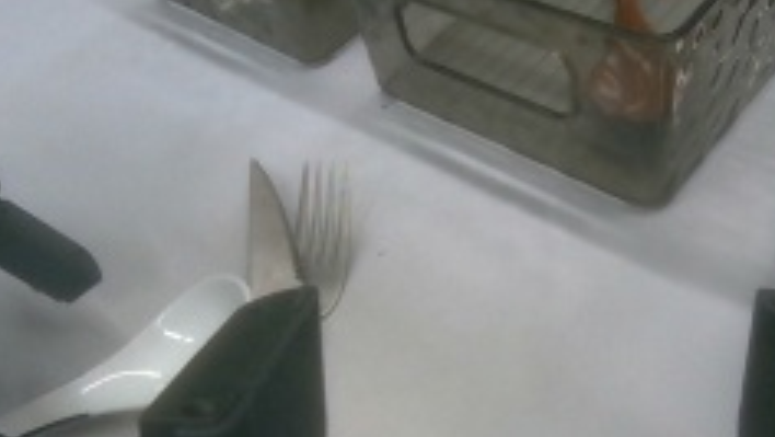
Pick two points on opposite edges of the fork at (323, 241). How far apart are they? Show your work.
True size ≈ 2.2 cm
Edges: (297, 241), (349, 241)
Size in the image = 349 − 297 = 52 px
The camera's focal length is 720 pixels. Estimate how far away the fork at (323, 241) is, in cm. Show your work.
Distance = focal length × true size / size in the image = 720 × 2.2 / 52 = 30.5 cm
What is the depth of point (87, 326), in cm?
28.0
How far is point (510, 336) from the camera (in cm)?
24.7
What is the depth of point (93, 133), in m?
0.353
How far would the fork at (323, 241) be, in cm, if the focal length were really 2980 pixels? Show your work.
Distance = focal length × true size / size in the image = 2980 × 2.2 / 52 = 126.1 cm
